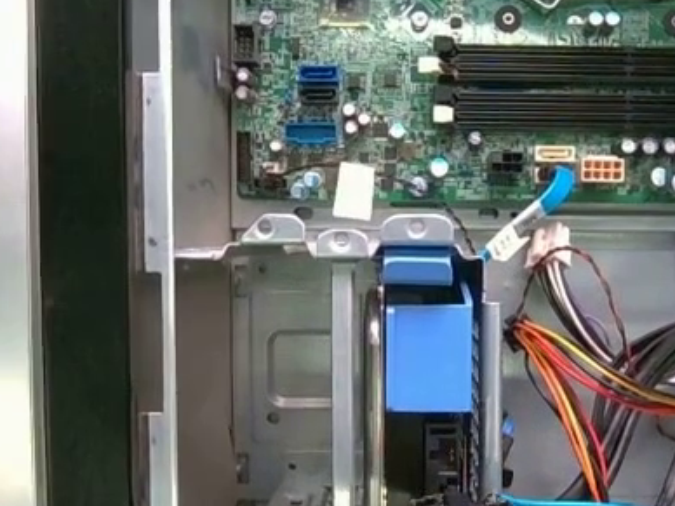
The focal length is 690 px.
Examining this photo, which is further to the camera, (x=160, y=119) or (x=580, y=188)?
(x=580, y=188)

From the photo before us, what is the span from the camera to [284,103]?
1.031 feet

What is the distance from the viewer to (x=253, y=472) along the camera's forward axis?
0.333 meters

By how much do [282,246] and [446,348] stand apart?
0.048m

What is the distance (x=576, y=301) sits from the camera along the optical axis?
0.313 m

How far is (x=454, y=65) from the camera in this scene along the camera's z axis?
11.83 inches

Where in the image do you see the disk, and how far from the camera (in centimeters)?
(427, 350), 16.8 centimeters

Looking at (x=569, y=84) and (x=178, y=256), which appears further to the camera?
(x=569, y=84)

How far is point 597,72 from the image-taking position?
11.65 inches

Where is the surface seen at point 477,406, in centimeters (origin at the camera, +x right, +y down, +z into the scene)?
(3.7, 4.0, 17.6)

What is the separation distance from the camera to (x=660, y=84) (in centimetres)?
29.4

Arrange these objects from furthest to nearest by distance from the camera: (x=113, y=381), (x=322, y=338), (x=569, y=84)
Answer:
(x=322, y=338), (x=569, y=84), (x=113, y=381)

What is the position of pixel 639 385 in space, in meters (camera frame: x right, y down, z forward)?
(0.110, 0.048, 0.240)

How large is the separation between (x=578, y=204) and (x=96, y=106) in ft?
0.733

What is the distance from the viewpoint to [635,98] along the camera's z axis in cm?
29.4

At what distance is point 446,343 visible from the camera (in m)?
0.168

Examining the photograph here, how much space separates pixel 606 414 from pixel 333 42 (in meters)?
0.199

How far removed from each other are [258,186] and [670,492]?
0.756ft
